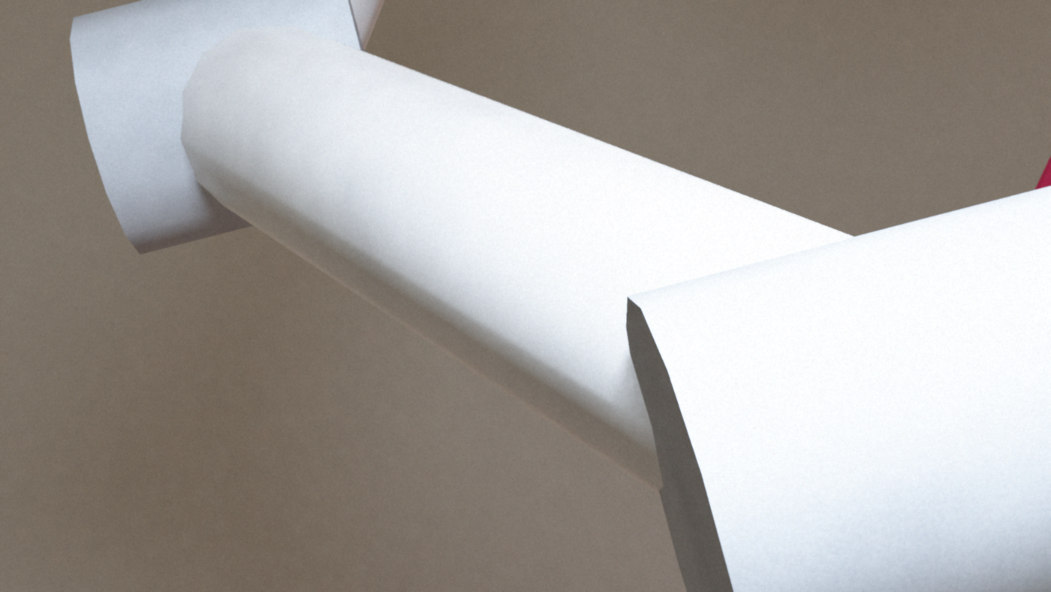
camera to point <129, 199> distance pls 54.4 cm
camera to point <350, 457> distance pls 153.1 cm
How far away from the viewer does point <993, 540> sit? 25.6 cm
